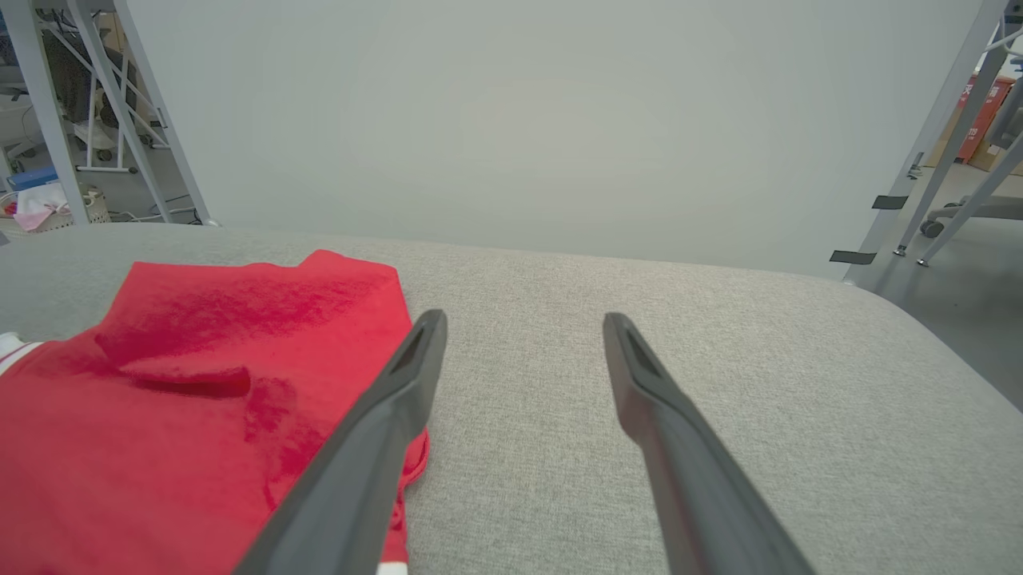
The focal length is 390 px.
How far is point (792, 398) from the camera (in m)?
0.26
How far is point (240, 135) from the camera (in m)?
0.67
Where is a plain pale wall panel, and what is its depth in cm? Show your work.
Location: (519, 120)
Opposite edges: (181, 139), (915, 139)
Size in the image = 915 − 181 = 734 px
Actual size ≈ 117.6 cm
Distance from the camera = focal length × actual size / size in the image = 390 × 117.6 / 734 = 62.5 cm
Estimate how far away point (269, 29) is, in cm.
56.8
